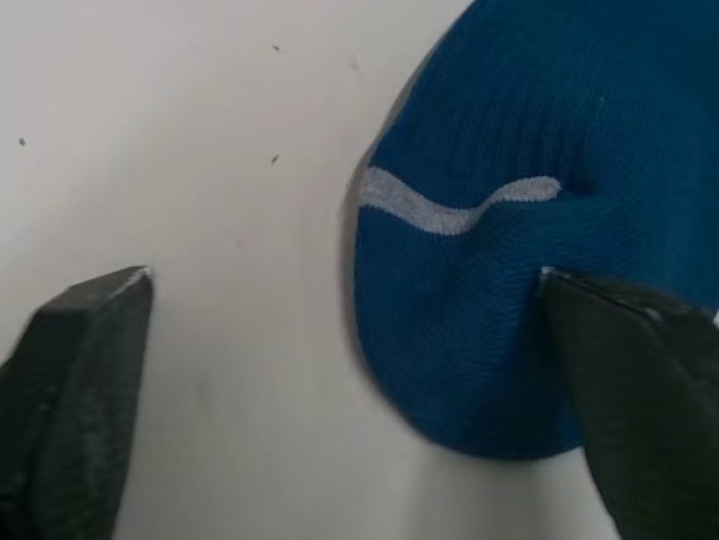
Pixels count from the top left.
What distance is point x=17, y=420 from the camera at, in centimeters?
6.0 cm
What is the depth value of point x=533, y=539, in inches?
4.0 in
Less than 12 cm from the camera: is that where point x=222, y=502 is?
yes
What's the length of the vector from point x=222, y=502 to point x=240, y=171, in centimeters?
5.4 cm
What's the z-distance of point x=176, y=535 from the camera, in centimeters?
8.6 cm
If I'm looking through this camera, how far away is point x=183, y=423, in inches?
3.7 in
